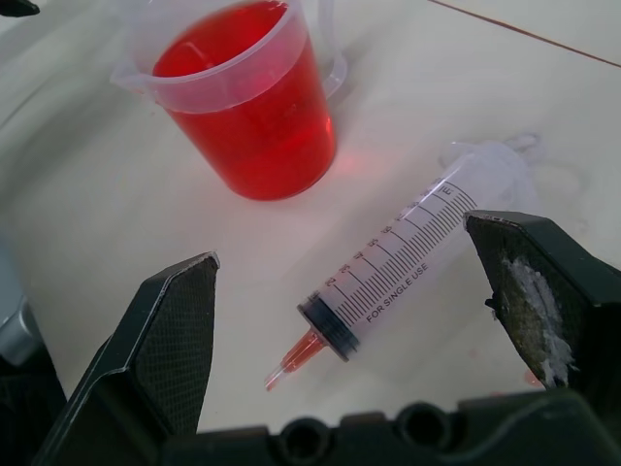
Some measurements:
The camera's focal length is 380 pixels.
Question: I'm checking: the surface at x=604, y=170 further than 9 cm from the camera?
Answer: Yes

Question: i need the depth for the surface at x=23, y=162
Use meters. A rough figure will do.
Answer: 0.29 m

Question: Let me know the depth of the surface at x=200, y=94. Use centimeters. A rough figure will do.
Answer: 16 cm

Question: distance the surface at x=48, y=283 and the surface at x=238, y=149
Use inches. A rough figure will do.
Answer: 6 in

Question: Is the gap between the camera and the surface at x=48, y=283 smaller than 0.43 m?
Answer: Yes

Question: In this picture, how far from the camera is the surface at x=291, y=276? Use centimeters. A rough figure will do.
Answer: 19 cm

